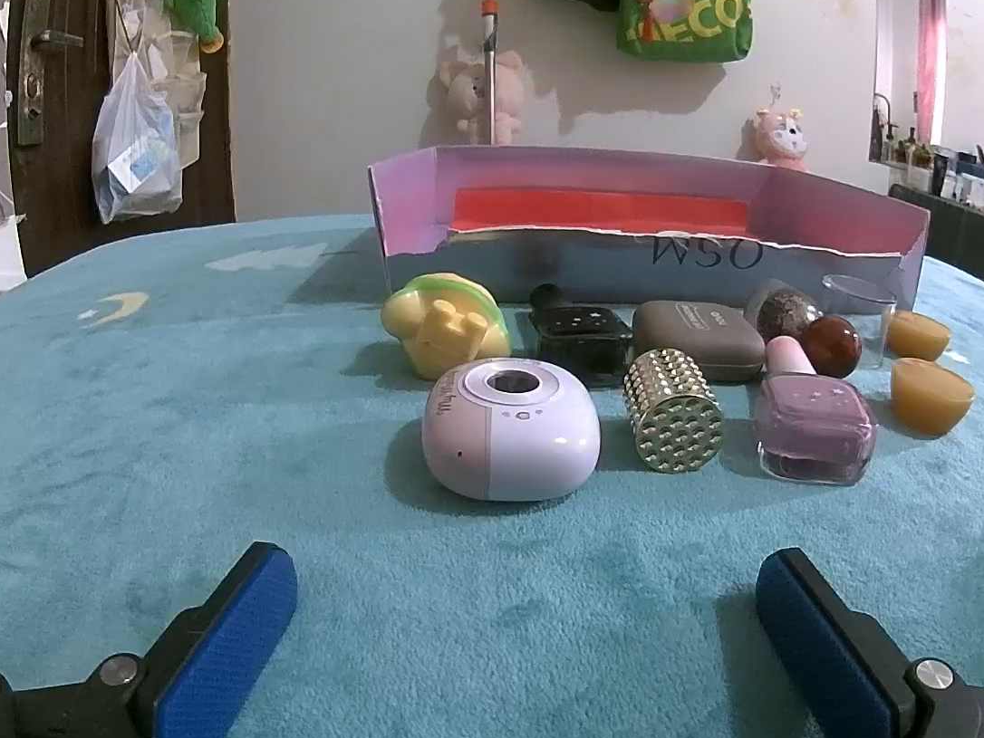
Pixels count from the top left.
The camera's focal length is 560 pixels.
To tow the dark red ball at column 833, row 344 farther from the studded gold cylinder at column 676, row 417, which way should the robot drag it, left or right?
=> right
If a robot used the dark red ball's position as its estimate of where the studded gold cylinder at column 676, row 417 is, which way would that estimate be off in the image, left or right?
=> right
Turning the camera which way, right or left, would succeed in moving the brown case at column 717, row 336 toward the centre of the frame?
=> right
